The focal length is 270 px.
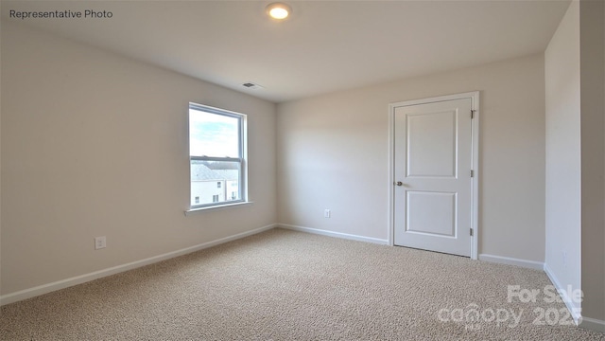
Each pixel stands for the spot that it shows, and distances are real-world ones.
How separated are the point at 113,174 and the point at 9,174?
728 mm

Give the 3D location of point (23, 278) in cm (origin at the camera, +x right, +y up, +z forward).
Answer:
(-229, -88, 223)

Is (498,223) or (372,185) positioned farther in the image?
(372,185)

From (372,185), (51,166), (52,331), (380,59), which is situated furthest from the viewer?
(372,185)

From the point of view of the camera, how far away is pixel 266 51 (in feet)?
9.00

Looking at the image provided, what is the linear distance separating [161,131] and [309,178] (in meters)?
2.31

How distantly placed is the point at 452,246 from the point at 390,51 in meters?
2.40

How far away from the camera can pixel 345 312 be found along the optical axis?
2061 mm

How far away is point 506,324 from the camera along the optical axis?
189 centimetres

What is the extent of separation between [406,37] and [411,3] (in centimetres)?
52

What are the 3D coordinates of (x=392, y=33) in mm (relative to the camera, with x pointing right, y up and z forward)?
(788, 1192, 2381)

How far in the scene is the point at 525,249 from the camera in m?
2.92

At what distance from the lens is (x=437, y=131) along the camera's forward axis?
339 centimetres

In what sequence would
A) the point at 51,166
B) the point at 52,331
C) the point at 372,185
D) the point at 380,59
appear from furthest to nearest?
the point at 372,185
the point at 380,59
the point at 51,166
the point at 52,331

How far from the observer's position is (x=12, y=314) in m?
2.00

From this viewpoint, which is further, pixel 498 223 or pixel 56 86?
pixel 498 223

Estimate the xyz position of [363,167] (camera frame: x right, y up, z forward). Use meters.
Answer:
(0.89, 0.05, 3.98)

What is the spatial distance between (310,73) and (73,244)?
3012 mm

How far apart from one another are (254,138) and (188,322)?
2.98 m

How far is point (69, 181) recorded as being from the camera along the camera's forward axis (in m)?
2.47

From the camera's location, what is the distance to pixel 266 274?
278 cm

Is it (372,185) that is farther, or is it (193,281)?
(372,185)

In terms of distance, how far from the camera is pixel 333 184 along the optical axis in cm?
429
